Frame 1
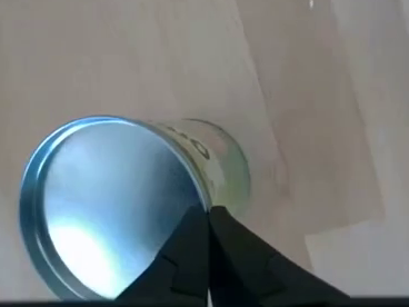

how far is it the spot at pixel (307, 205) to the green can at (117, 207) 12.9 cm
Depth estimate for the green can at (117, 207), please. 11.7 cm
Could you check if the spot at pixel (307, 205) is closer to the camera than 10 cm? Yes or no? no
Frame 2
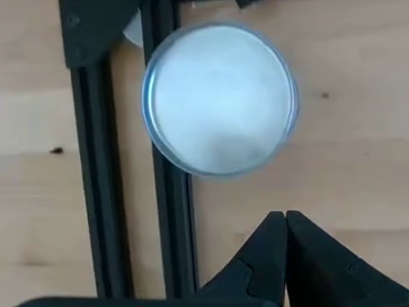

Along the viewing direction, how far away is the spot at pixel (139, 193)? 28.4 cm
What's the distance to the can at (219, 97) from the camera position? 16.1 cm
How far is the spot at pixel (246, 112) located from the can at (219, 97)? 1.3 cm
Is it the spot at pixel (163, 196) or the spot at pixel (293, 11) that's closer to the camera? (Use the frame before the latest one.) the spot at pixel (163, 196)
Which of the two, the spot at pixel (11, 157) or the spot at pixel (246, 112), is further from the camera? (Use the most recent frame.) the spot at pixel (11, 157)
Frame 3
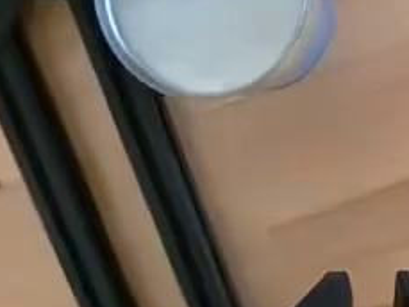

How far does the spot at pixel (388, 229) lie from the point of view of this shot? 27.2 cm
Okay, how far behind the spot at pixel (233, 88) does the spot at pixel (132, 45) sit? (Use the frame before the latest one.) 11.2 cm
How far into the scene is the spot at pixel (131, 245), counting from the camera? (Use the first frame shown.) 11.7 cm
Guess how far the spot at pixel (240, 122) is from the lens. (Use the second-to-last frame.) 16.0 cm
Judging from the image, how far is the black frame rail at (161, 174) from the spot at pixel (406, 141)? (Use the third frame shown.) 11.8 cm
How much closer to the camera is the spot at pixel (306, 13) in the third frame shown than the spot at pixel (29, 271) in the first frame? 5.8 cm
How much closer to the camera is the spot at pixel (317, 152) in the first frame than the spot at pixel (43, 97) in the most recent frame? 9.6 cm
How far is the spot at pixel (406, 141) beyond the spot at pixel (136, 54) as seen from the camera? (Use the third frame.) 6.9 cm
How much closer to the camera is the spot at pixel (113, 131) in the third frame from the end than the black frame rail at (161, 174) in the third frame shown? 17.0 cm
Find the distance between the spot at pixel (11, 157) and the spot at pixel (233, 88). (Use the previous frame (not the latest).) 22.7 cm
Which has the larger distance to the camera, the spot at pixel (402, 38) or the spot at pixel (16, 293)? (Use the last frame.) the spot at pixel (16, 293)
